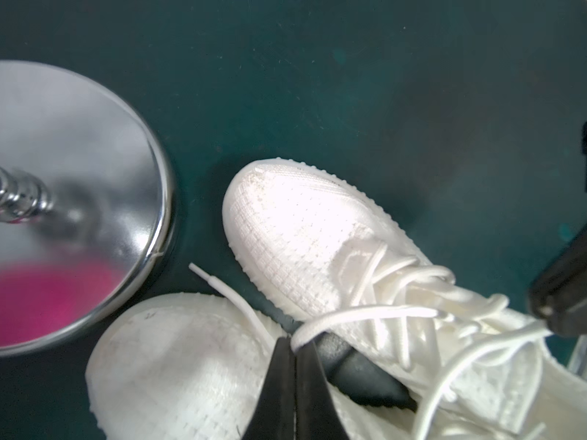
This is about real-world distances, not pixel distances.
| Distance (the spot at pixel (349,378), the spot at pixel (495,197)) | 20.5 centimetres |
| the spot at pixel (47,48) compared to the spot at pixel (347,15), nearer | The spot at pixel (47,48) |
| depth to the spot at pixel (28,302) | 11.9 centimetres |
